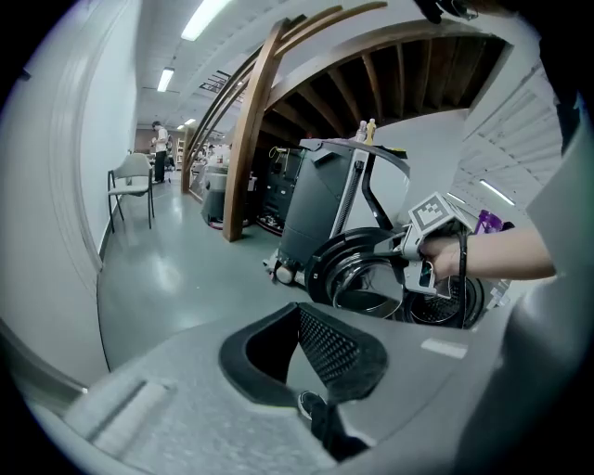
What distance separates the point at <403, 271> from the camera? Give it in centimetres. 23.0 centimetres
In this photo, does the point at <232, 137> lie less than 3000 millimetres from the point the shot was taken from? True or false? True
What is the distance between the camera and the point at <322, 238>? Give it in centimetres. 83.5 centimetres
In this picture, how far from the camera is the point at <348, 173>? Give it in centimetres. 68.2 centimetres
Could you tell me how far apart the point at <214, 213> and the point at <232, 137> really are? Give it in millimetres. 866 millimetres
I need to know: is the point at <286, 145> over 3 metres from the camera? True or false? False
